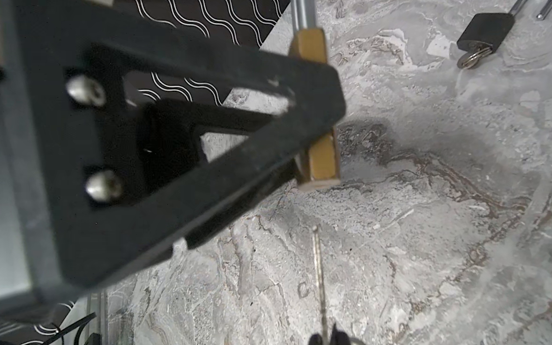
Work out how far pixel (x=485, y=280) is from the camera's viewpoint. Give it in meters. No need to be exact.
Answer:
0.15m
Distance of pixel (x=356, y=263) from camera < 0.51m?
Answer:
Yes
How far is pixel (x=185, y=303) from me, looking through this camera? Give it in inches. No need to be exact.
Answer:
15in
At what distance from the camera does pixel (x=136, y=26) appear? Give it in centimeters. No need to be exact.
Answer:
8cm
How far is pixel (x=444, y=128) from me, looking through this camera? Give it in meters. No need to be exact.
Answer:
0.22m
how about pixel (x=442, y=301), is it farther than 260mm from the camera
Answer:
No
